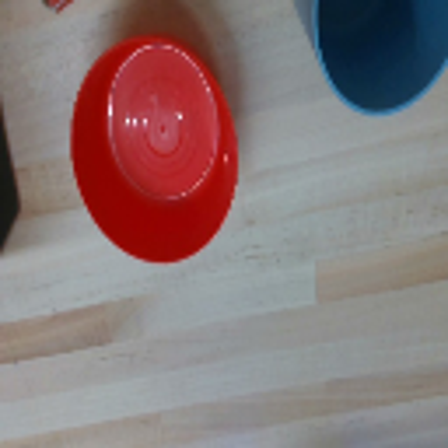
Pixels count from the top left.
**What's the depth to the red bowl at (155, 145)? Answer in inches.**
I'd estimate 13.5 inches.

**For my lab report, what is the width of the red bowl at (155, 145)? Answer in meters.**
About 0.119 meters across.

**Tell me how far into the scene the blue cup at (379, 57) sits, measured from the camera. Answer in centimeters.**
Estimated at 27.1 centimeters.

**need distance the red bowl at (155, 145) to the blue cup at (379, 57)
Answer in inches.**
roughly 6.7 inches

